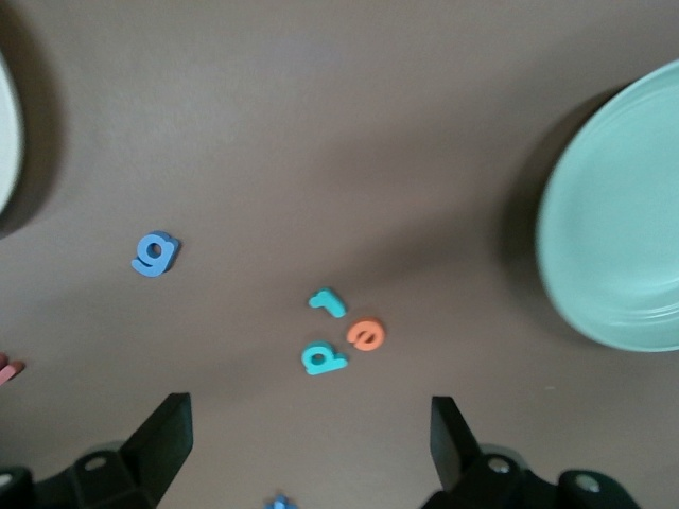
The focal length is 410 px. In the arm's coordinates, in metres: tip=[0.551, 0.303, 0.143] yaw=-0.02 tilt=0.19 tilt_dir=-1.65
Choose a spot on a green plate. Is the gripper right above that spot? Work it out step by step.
Green plate: pixel (626, 211)
Where the gripper would land: (327, 277)
Error right in the image ≈ 0.211 m
Error up in the image ≈ 0.048 m
Image right, in the arm's axes = (cos(yaw), sin(yaw)) = (cos(-0.02), sin(-0.02)) = (1.000, -0.020)
Image up, in the arm's axes = (-sin(yaw), cos(yaw)) = (0.020, 1.000)
Move = error right × image right + error up × image up = 0.211 × (1.000, -0.020) + 0.048 × (0.020, 1.000) = (0.212, 0.044) m
Target = tip + move = (0.551, 0.303) + (0.212, 0.044) = (0.763, 0.347) m
Length of the move = √(0.212² + 0.044²) = 0.217 m
Lined up (within 0.02 m)? 0.217 ≥ 0.02, so no
